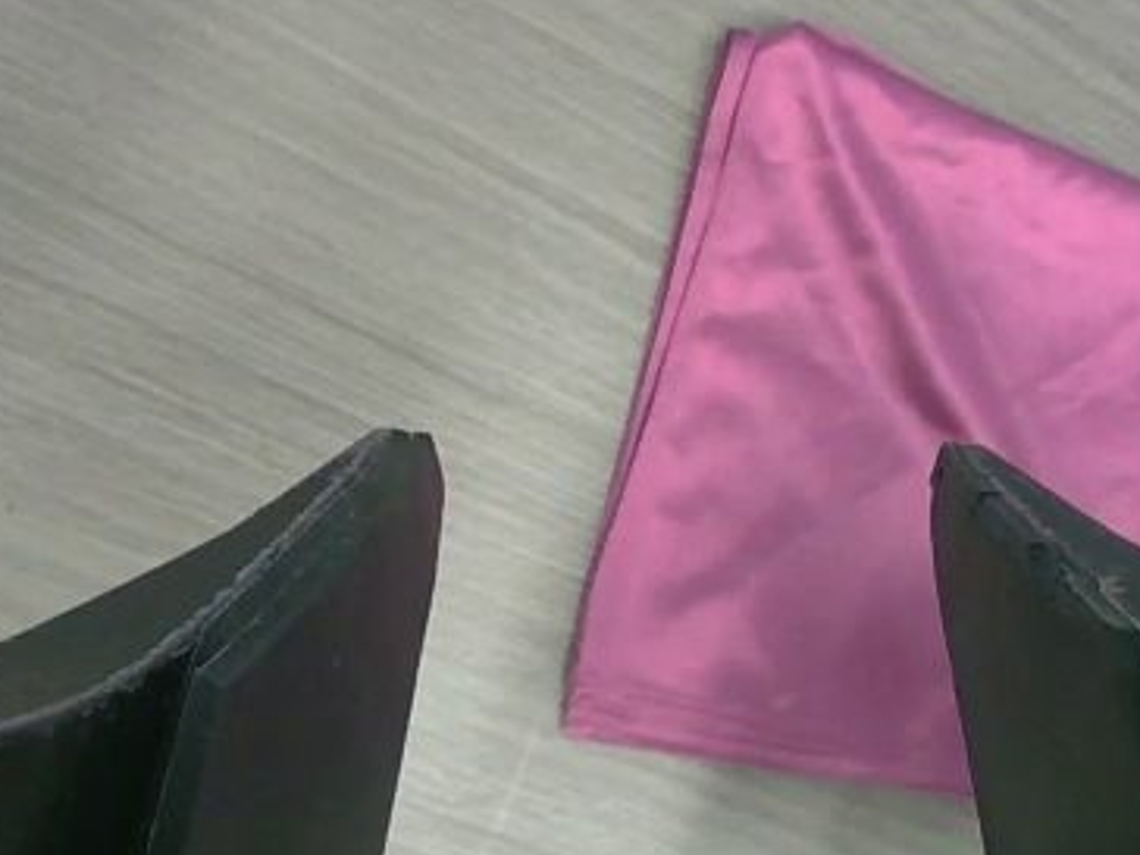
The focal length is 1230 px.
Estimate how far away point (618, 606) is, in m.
0.401
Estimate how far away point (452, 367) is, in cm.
38.8
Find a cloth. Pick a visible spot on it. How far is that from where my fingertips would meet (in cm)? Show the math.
Where the fingertips would meet: at (679, 474), depth ≈ 14.9 cm
Cloth: at (903, 277), depth ≈ 44.1 cm
Ahead = object depth - fingertip depth = 44.1 - 14.9 = 29.2 cm
Right of the fingertips ≈ 7.3 cm
Down from the fingertips ≈ -3.5 cm
Distance = √(ahead² + right² + down²) = √(29.2² + 7.3² + (-3.5)²) = 30.3 cm
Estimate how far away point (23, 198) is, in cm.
34.8
